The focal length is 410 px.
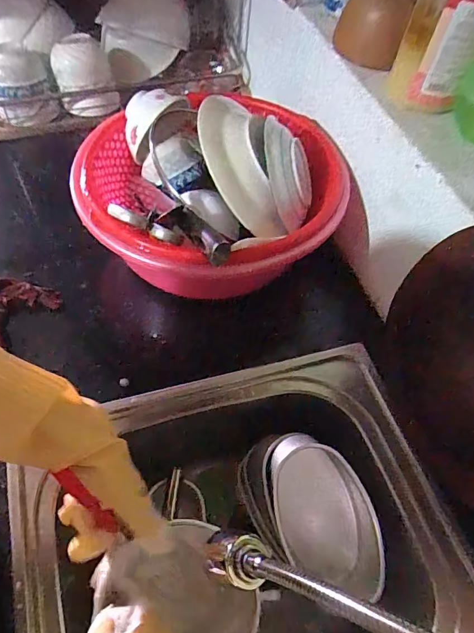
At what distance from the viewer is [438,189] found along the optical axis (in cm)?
47.6

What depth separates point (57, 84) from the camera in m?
0.83

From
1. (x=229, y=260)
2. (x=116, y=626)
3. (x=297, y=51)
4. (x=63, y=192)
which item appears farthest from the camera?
(x=63, y=192)

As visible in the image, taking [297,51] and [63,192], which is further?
[63,192]

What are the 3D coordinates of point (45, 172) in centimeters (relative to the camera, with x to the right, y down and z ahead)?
(-40.6, -29.2, 88.6)

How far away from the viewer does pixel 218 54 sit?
0.92 meters

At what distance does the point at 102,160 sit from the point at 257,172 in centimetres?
24.8

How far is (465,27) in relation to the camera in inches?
18.86

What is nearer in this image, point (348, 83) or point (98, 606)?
point (98, 606)

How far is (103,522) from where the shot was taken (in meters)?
0.39

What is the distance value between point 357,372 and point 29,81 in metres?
0.78

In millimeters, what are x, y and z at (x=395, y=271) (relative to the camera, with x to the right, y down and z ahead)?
(204, -52, 571)

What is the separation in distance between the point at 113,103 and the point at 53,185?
20.9 centimetres

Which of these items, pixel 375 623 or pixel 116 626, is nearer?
pixel 375 623

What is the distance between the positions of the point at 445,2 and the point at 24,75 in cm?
68.8

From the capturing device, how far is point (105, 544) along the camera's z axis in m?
0.39

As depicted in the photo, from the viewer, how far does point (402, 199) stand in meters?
0.54

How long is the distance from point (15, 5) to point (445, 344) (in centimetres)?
100.5

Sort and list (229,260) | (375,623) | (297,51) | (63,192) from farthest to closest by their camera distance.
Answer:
(63,192), (297,51), (229,260), (375,623)

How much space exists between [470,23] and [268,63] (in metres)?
0.46

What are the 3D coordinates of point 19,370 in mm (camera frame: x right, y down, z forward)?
(-196, 50, 354)

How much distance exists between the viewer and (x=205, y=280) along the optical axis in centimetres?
52.2

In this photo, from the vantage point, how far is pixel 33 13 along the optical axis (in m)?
0.86
